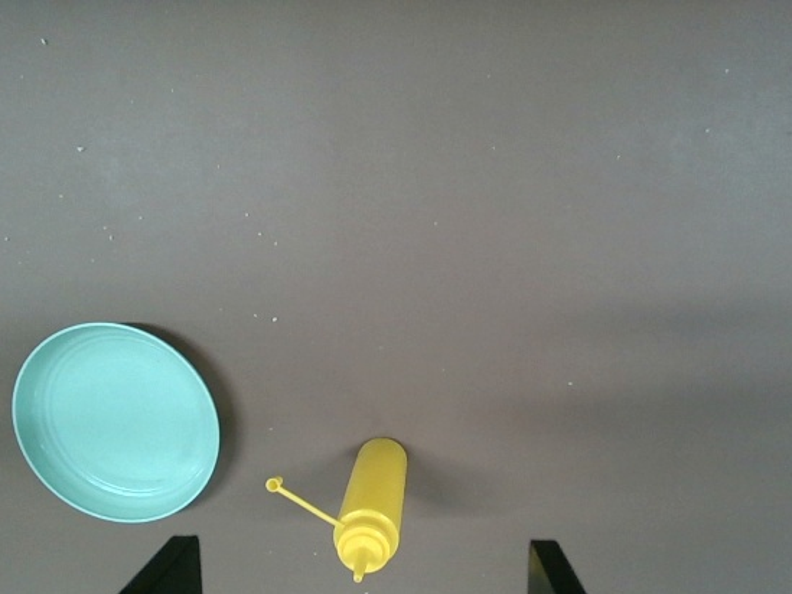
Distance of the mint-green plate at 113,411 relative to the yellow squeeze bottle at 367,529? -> approx. 30.3 centimetres
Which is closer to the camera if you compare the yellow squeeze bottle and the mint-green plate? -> the yellow squeeze bottle
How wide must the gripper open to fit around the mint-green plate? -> approx. 19.5 centimetres
